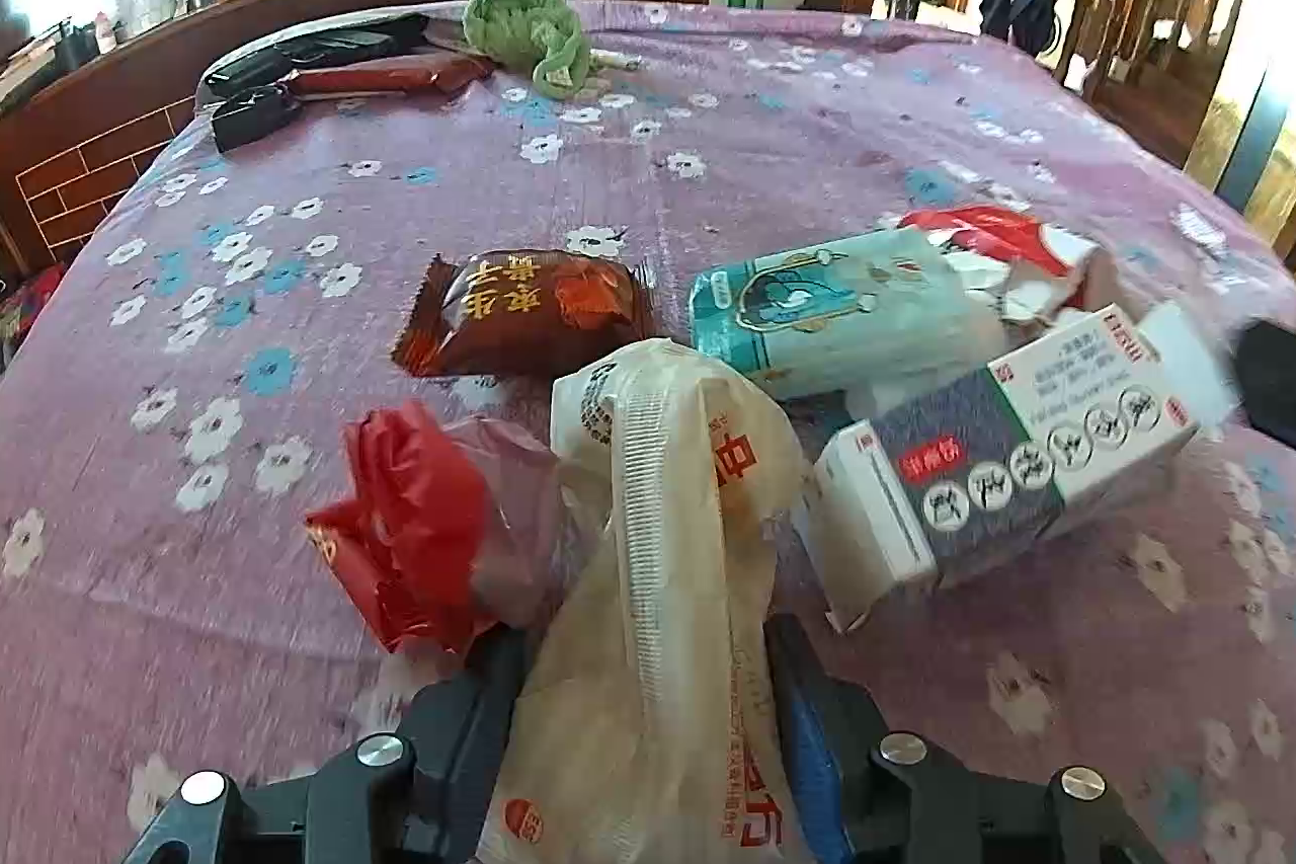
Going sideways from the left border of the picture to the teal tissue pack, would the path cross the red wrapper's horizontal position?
Yes.
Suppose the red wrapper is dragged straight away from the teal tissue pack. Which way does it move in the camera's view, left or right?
Left.
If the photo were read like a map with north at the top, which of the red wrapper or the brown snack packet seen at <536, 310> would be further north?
The brown snack packet.
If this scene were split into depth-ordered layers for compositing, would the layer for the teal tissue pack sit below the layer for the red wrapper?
Yes.
